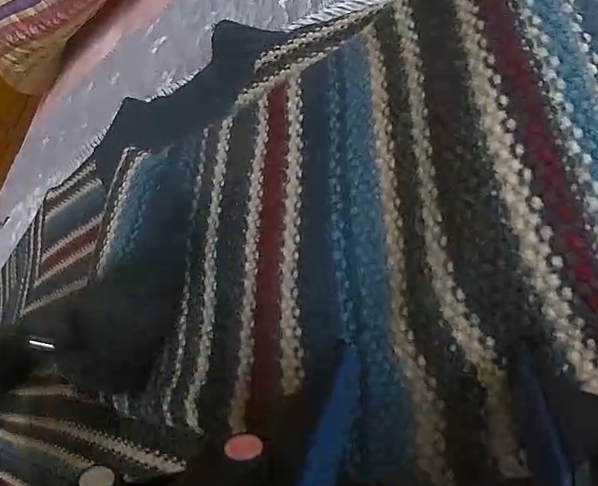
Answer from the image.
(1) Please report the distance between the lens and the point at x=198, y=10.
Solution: roughly 15.3 in
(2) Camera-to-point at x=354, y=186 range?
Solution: roughly 6.3 in
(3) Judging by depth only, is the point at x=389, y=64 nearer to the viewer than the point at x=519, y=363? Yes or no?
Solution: no
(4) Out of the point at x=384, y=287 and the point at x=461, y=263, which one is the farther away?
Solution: the point at x=384, y=287
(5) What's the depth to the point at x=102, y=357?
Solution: roughly 7.9 in
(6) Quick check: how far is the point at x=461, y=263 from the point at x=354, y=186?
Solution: roughly 2.1 in
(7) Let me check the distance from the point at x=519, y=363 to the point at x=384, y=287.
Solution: roughly 1.9 in
